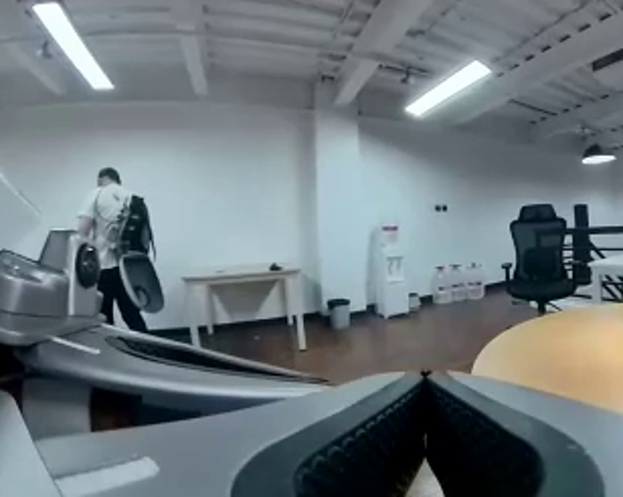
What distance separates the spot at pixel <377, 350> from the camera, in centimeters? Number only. 264.1
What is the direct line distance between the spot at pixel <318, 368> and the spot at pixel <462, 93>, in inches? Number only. 156.3
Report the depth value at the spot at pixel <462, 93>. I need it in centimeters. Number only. 364.7
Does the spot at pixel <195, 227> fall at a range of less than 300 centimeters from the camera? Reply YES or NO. NO
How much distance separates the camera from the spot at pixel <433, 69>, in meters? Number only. 3.062
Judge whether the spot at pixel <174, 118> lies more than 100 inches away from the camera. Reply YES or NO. YES
